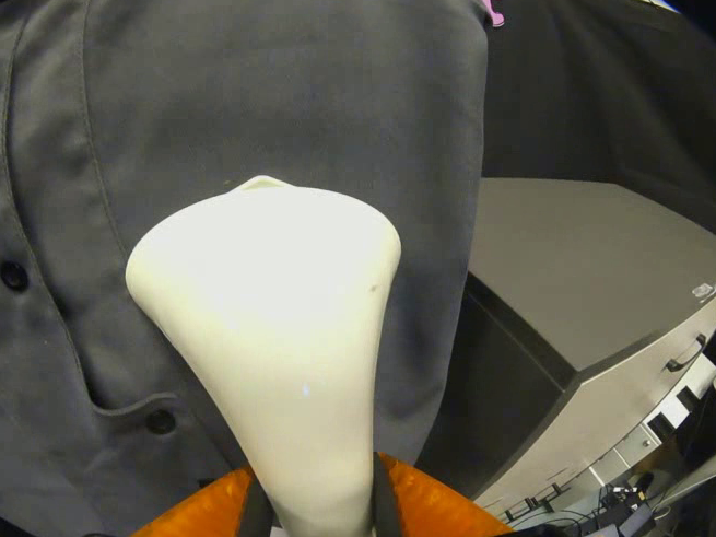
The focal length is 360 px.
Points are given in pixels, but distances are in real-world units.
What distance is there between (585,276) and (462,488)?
0.225 meters

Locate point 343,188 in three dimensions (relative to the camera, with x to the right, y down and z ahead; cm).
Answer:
(-0.5, -4.0, 15.2)

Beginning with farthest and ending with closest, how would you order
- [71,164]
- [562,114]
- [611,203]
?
[562,114] → [611,203] → [71,164]

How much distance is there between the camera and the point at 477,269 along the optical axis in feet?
0.760

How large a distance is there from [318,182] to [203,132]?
53 millimetres

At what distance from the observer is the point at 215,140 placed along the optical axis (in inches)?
4.95

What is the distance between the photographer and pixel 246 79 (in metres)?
0.118

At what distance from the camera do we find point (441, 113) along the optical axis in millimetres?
146

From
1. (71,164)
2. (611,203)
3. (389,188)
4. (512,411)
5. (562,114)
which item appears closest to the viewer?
(71,164)

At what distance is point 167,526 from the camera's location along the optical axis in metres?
0.064

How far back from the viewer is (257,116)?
12.7 centimetres

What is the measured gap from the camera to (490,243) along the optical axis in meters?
0.273

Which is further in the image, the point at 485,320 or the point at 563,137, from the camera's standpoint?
the point at 563,137

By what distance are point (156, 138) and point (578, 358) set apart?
8.92 inches

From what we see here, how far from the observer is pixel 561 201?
1.336ft

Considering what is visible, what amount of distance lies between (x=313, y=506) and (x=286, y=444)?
0.029 metres

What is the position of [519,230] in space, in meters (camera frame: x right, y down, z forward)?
(0.148, -0.044, 0.304)

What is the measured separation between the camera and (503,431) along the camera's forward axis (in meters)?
0.199

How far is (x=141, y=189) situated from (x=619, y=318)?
276mm

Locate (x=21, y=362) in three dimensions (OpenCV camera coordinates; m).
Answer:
(-0.167, 0.046, 0.113)

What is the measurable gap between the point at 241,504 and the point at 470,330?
18.0cm

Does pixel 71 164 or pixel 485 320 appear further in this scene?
pixel 485 320

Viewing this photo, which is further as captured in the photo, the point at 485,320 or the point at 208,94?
the point at 485,320
